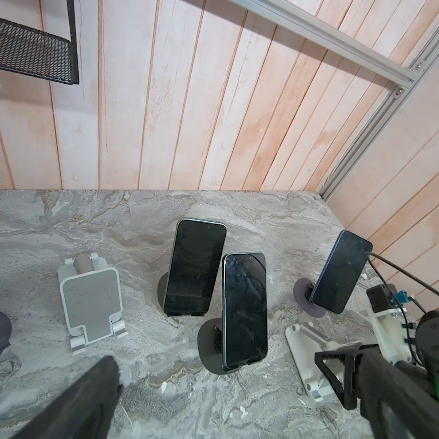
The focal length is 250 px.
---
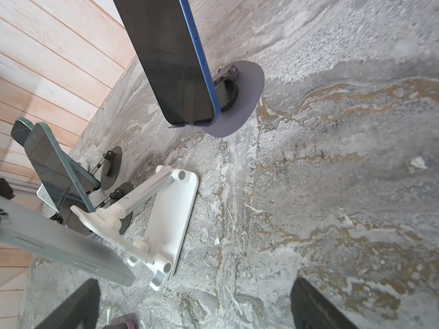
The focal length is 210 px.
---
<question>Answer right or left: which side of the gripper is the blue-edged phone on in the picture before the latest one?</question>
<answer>right</answer>
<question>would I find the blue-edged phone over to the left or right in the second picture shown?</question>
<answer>left</answer>
